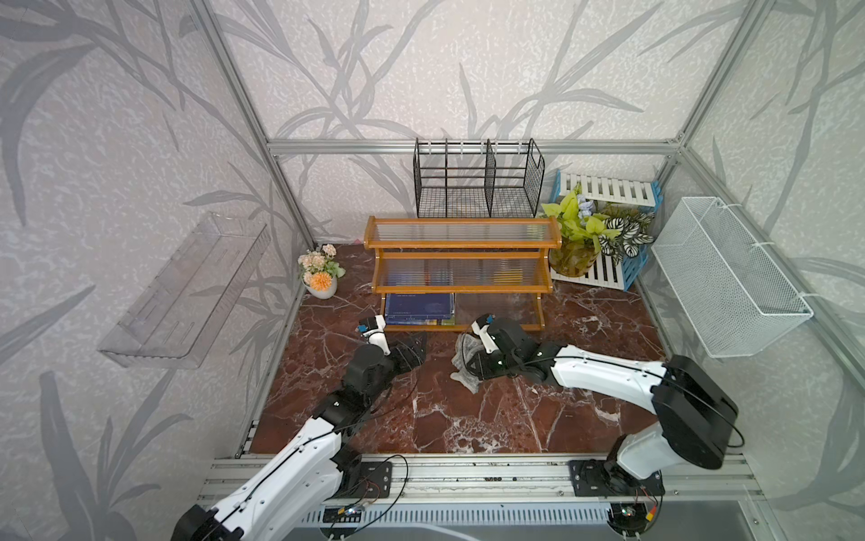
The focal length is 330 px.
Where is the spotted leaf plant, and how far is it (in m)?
(633, 235), 0.900 m
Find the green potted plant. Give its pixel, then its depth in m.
(580, 233), 0.925 m
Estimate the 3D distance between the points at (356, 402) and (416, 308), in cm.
40.9
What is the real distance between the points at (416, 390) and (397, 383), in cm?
5.6
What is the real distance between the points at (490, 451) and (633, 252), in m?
0.624
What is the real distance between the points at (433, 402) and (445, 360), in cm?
12.2
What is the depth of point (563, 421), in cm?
84.3
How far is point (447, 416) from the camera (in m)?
0.842
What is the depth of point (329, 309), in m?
1.055
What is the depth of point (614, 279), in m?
1.108
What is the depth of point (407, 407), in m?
0.859
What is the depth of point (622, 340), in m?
0.984
